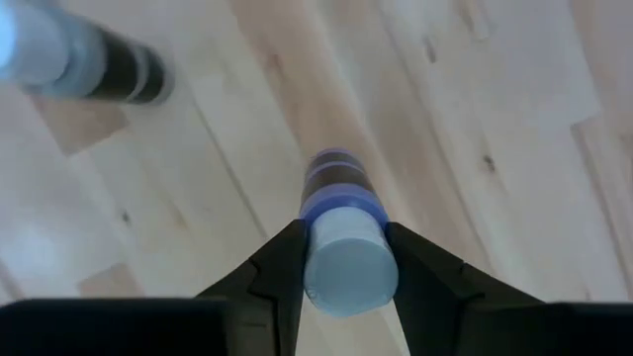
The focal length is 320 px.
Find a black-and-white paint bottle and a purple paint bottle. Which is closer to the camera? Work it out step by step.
Black-and-white paint bottle: pixel (66, 58), depth ≈ 11.5 cm
Purple paint bottle: pixel (350, 278), depth ≈ 8.4 cm
Depths: 8.4 < 11.5
Closer to the camera: purple paint bottle
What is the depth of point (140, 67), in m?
0.159
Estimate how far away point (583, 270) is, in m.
0.212
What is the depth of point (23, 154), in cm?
20.0
